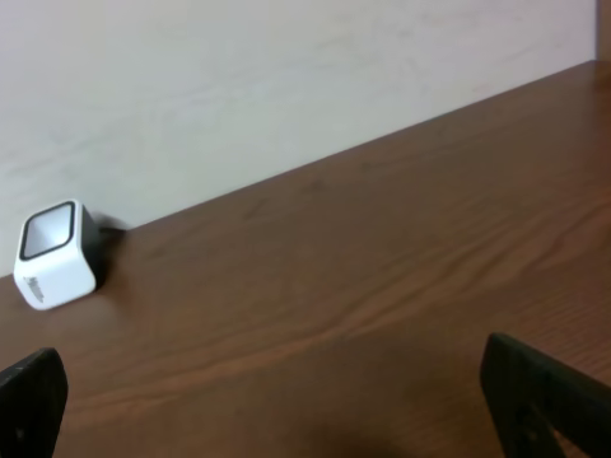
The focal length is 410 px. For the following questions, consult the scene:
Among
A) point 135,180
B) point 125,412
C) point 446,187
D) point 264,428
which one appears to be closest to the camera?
point 264,428

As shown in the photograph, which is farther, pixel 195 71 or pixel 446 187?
pixel 195 71

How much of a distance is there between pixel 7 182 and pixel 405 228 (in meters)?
0.534

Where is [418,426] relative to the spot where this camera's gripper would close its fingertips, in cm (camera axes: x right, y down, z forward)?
(7.4, 8.0, 15.2)

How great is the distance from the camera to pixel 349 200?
486 millimetres

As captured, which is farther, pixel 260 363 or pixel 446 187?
pixel 446 187

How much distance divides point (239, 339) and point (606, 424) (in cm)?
30.3

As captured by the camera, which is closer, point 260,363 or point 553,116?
point 260,363

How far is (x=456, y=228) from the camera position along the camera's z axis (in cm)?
38.9

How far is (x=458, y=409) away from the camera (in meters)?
0.250

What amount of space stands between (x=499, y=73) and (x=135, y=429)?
0.620 metres

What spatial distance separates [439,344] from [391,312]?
0.150ft

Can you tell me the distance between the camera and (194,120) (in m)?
0.549

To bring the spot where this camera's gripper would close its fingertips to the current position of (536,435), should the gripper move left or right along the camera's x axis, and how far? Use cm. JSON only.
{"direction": "right", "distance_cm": 5.5}

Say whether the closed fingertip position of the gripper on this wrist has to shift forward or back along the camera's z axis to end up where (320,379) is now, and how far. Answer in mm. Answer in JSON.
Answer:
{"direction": "forward", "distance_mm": 196}

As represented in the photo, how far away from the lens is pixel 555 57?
1.989ft

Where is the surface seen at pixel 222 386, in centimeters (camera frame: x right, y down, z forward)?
(-6.4, 11.9, 30.8)

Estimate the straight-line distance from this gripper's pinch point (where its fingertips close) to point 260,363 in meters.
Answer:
0.235

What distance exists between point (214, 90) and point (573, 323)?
45.8cm

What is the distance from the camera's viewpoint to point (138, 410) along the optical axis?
310 mm

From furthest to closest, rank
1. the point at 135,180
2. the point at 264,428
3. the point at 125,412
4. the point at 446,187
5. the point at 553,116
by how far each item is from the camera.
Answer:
the point at 135,180 > the point at 553,116 > the point at 446,187 > the point at 125,412 > the point at 264,428

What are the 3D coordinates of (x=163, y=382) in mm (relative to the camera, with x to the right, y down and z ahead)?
(-116, 125, 326)

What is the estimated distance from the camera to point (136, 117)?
533 millimetres

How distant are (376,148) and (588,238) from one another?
299mm

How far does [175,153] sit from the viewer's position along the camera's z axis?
565 mm

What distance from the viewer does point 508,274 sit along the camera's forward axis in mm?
327

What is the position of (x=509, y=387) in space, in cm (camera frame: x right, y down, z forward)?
(4.2, 3.3, 9.0)
